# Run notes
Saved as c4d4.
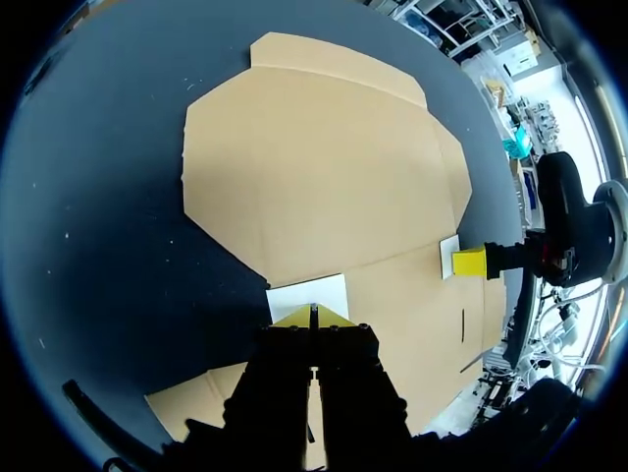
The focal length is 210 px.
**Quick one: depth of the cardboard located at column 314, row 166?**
11.3 centimetres

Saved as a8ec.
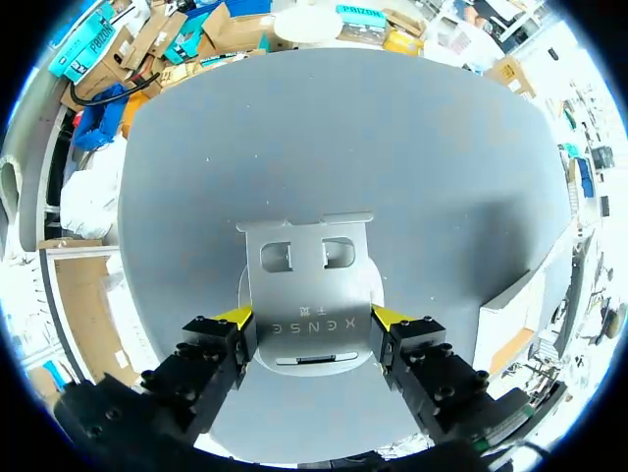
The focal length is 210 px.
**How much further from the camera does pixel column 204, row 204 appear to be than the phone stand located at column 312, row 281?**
10.4 centimetres

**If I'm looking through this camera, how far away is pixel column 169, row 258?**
19.6 centimetres

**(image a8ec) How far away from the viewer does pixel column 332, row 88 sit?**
21.8 centimetres

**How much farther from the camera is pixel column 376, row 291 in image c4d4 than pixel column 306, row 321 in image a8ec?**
2.5 centimetres

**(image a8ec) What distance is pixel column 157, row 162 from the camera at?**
19.8 centimetres

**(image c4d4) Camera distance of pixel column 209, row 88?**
9.2 centimetres

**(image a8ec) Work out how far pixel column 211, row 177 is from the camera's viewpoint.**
20.4 centimetres

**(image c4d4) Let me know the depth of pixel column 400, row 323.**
12.9 centimetres

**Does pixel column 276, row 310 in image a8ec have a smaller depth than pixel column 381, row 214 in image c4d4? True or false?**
true

